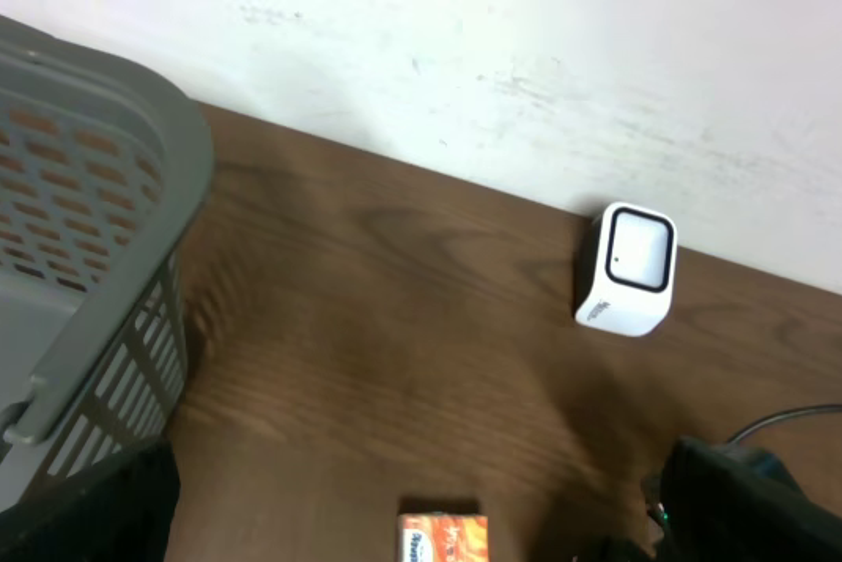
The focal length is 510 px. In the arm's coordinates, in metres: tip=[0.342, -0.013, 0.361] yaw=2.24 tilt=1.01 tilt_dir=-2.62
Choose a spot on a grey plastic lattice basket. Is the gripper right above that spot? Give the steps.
Grey plastic lattice basket: pixel (60, 150)
Spot straight below the gripper: (305, 558)
Error right in the picture: about -0.172 m
Error up in the picture: about 0.193 m
Picture right, in the arm's axes = (cos(yaw), sin(yaw)) = (cos(2.24), sin(2.24)) = (-0.620, 0.784)
Picture up, in the arm's axes = (-sin(yaw), cos(yaw)) = (-0.784, -0.620)
Move = error right * picture right + error up * picture up = -0.172 * (-0.620, 0.784) + 0.193 * (-0.784, -0.620) = (-0.045, -0.255) m
New position = tip + move = (0.342, -0.013) + (-0.045, -0.255) = (0.297, -0.268) m
Distance to move = sqrt((-0.045)^2 + (-0.255)^2) = 0.259 m
Lined up (within 0.02 m)? 0.259 >= 0.02, so no
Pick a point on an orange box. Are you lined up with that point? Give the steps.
Orange box: pixel (446, 542)
Spot straight below the gripper: (305, 558)
Error right in the picture: about 0.107 m
Error up in the picture: about 0.011 m
Picture right, in the arm's axes = (cos(yaw), sin(yaw)) = (cos(2.24), sin(2.24)) = (-0.620, 0.784)
Picture up, in the arm's axes = (-sin(yaw), cos(yaw)) = (-0.784, -0.620)
Move = error right * picture right + error up * picture up = 0.107 * (-0.620, 0.784) + 0.011 * (-0.784, -0.620) = (-0.075, 0.077) m
New position = tip + move = (0.342, -0.013) + (-0.075, 0.077) = (0.267, 0.064) m
Distance to move = sqrt((-0.075)^2 + 0.077^2) = 0.107 m
Lined up (within 0.02 m)? 0.107 >= 0.02, so no
